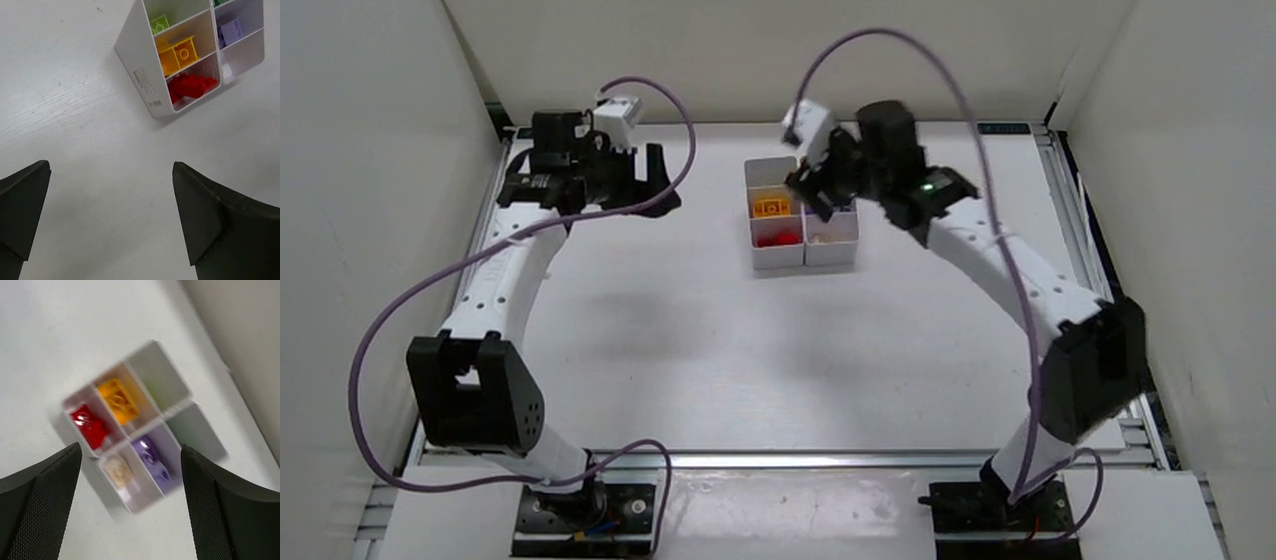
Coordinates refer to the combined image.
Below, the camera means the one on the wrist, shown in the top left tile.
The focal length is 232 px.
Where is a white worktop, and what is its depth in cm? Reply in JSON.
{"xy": [23, 86], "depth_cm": 33.9}
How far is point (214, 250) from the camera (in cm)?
8.4
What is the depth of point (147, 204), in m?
0.378
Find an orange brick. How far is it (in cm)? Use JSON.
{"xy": [178, 53], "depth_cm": 30.0}
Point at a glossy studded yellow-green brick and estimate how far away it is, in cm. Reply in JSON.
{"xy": [158, 25], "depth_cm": 34.5}
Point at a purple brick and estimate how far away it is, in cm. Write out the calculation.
Pixel: (229, 29)
Edge pixels: (228, 22), (235, 41)
Apparent size = √((235 − 228)² + (41 − 22)²) = 20 px
Physical size ≈ 3.1 cm
Distance = focal length × physical size / apparent size = 232 × 3.1 / 20 = 36.0 cm
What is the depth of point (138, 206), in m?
0.374
